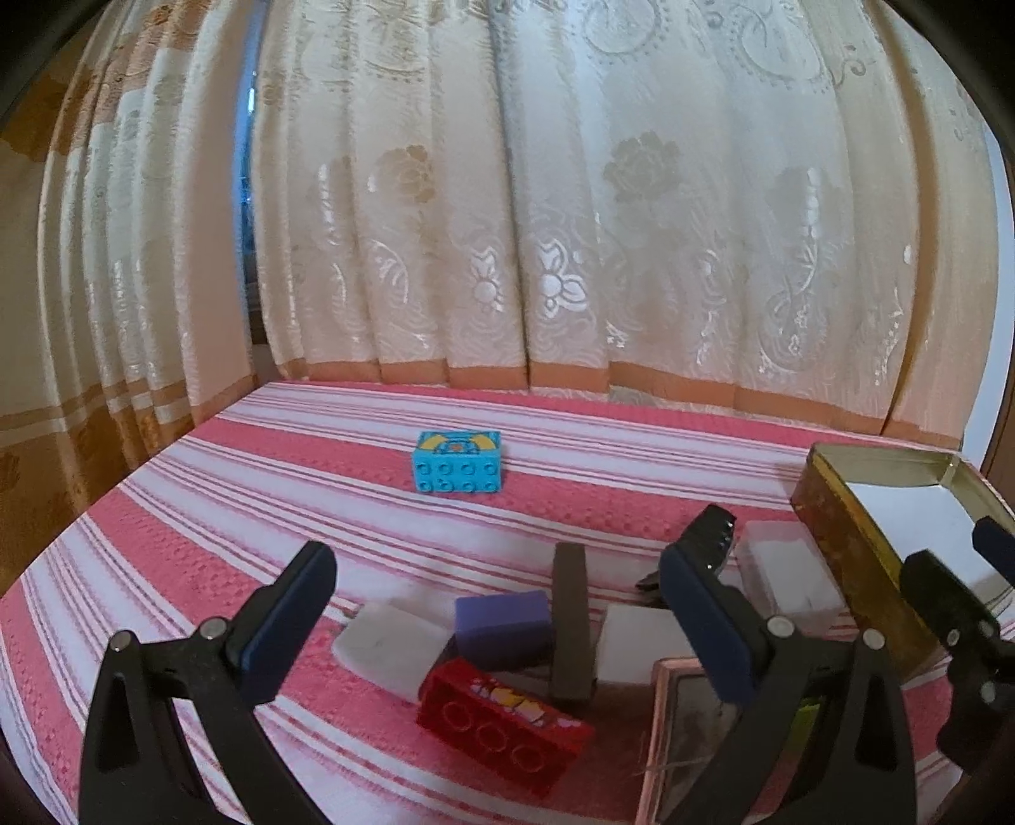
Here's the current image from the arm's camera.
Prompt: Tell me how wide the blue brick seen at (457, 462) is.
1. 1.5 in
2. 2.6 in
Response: 2.

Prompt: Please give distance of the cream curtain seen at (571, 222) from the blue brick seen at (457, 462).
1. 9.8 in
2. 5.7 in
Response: 1.

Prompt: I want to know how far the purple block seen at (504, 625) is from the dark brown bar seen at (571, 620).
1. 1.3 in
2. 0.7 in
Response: 1.

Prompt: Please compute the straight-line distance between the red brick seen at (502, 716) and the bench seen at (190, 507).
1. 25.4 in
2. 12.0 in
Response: 2.

